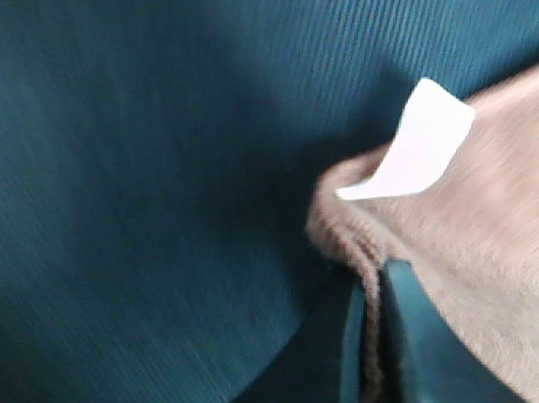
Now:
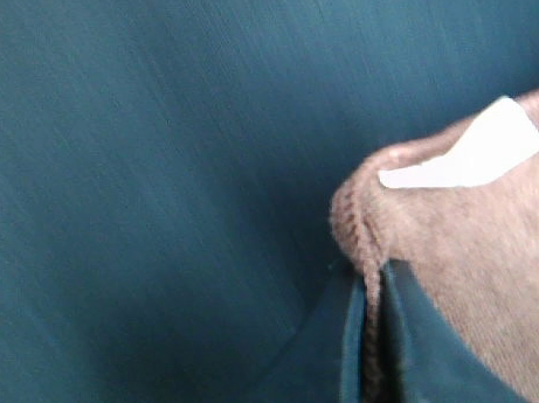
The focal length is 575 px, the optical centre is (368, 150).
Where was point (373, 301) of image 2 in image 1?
moved
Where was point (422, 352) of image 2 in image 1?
on the gripper
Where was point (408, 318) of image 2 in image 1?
on the gripper
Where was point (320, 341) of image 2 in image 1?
on the gripper
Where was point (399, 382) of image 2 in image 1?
on the gripper
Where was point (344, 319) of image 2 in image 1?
on the gripper
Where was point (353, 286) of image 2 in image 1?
on the gripper
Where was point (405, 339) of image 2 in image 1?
on the gripper
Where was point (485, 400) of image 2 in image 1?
on the gripper
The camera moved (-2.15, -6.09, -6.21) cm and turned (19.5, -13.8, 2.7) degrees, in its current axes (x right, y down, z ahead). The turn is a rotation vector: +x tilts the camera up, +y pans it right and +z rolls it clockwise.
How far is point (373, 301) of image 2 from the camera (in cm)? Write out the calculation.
In image 1: it moved, so can't triangulate
Depth: about 10.4 cm
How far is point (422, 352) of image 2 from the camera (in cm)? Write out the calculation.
In image 1: it moves with the camera, so can't triangulate
Depth: about 8.2 cm
